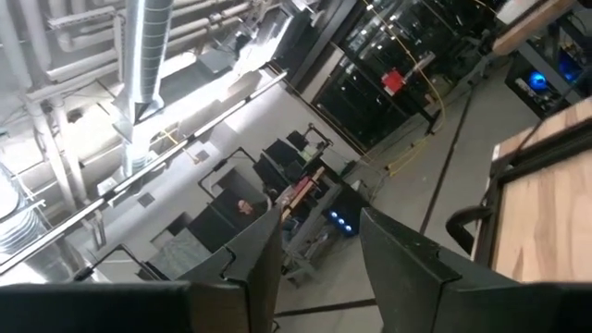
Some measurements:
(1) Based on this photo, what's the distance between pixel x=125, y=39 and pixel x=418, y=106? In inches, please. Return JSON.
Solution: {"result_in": 149.1}
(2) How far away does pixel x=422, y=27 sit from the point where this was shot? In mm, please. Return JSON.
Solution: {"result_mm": 4023}
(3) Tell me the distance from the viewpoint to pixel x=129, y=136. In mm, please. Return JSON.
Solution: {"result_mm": 3467}
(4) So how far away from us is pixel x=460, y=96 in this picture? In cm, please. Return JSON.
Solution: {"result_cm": 428.8}
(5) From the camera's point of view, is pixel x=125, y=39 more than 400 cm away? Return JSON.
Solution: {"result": false}
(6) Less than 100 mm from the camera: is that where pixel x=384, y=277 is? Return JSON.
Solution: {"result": true}
